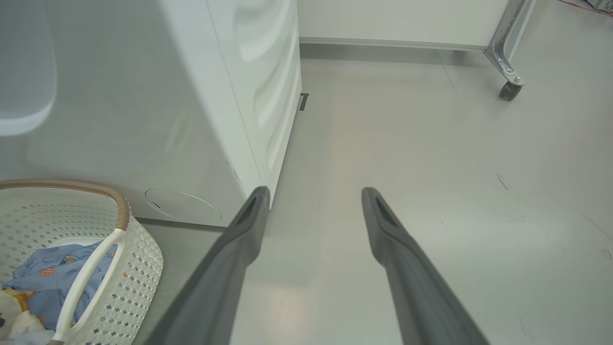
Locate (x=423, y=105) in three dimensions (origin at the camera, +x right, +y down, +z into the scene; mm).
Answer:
(337, -244, 666)

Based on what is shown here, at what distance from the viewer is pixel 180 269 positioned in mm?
392

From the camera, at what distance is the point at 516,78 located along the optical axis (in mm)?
639

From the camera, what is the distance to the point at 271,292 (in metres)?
0.366

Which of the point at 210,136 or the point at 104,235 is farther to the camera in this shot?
the point at 104,235

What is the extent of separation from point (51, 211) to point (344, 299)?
49.3cm

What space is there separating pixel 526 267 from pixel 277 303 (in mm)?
409

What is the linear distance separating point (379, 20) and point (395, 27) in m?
0.055

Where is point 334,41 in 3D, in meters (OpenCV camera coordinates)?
(0.101, -0.495, 0.777)

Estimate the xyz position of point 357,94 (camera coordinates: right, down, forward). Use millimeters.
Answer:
(160, -294, 714)

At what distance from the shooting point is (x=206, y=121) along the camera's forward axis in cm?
22.0

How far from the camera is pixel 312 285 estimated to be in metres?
0.371

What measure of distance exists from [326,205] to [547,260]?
38.8 centimetres

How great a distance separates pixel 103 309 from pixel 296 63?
600mm

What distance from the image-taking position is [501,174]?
0.498m

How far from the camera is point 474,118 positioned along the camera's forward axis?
624mm

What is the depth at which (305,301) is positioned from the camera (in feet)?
1.173

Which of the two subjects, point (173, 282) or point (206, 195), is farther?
point (173, 282)

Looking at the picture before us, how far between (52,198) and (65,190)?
0.047 m

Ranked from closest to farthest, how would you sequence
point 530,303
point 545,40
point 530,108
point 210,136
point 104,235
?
1. point 210,136
2. point 530,303
3. point 104,235
4. point 530,108
5. point 545,40

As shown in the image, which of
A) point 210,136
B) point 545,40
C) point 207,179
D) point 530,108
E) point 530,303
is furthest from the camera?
point 545,40

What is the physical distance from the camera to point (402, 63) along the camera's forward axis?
84.1cm

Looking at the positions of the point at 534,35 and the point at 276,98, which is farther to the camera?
the point at 534,35
